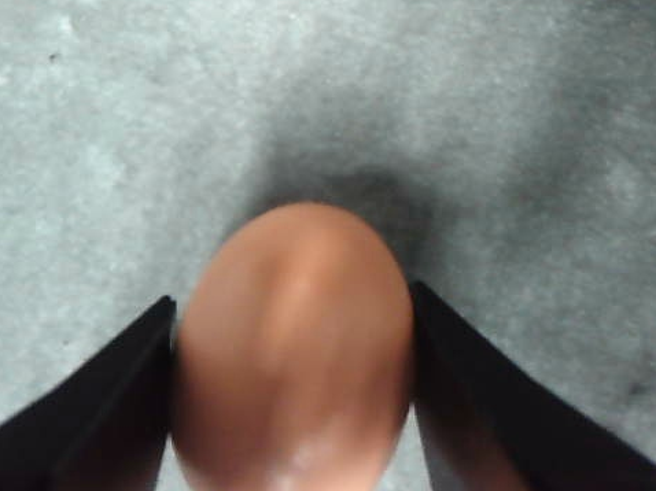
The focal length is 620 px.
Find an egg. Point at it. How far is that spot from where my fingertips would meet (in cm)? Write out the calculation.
Where the fingertips would meet: at (293, 309), depth ≈ 12.3 cm
Egg: at (294, 365), depth ≈ 9.1 cm
Forward = object depth - fingertip depth = 9.1 - 12.3 = -3.2 cm
Right of the fingertips ≈ 0.0 cm
Down from the fingertips ≈ 0.0 cm
Straight-line distance = sqrt(forward^2 + right^2 + down^2) = sqrt((-3.2)^2 + 0.0^2 + 0.0^2) = 3.2 cm
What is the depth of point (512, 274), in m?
0.128
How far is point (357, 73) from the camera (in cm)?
13.5
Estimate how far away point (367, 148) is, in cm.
13.3
